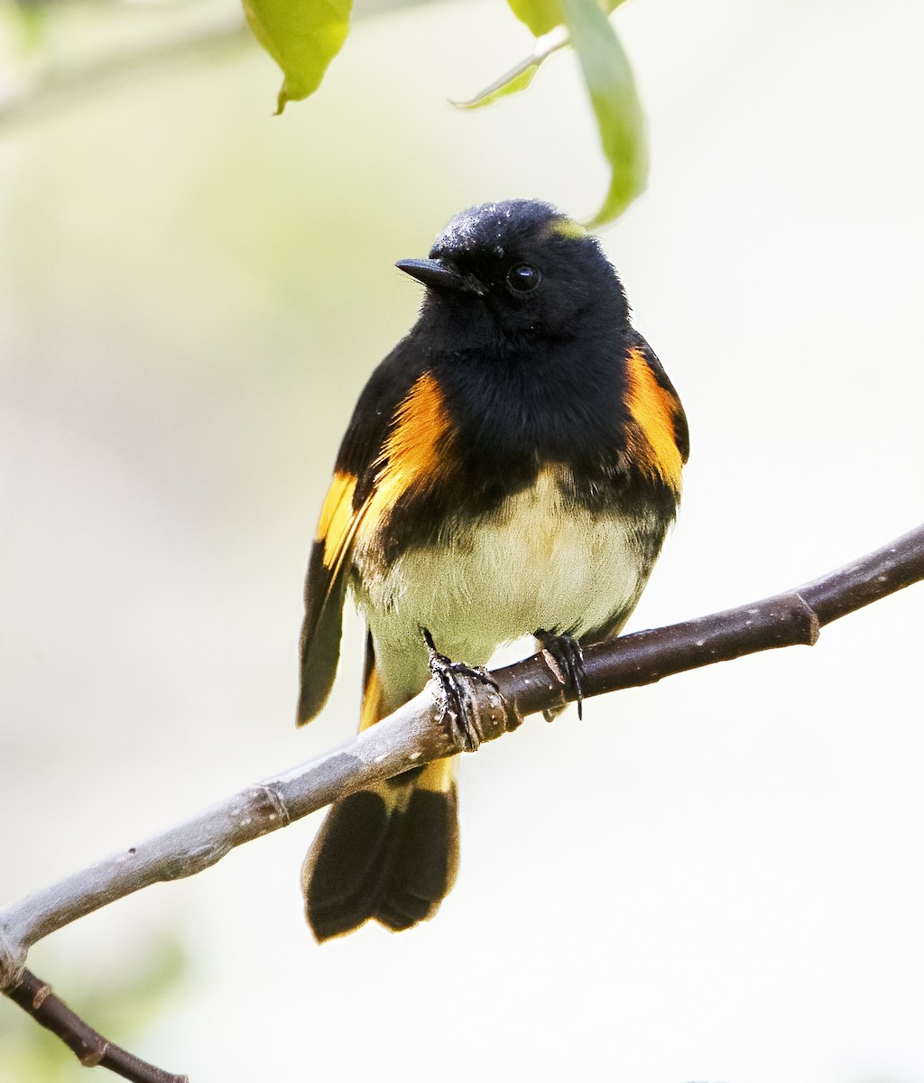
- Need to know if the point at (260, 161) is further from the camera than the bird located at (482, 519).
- yes
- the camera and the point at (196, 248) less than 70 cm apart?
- yes
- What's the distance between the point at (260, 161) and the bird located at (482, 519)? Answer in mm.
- around 129 mm
